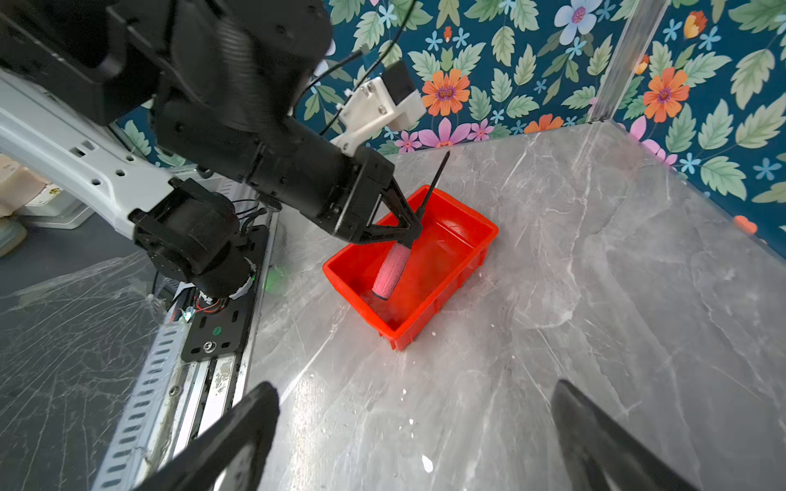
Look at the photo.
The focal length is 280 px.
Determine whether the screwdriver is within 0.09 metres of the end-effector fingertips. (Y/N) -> N
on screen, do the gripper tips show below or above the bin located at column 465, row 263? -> below
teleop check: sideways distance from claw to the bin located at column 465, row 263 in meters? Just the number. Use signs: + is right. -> 0.070
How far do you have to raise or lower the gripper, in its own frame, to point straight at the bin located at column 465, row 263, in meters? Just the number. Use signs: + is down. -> 0.086
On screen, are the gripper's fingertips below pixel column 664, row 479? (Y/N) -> N
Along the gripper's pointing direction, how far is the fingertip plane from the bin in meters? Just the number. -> 0.217
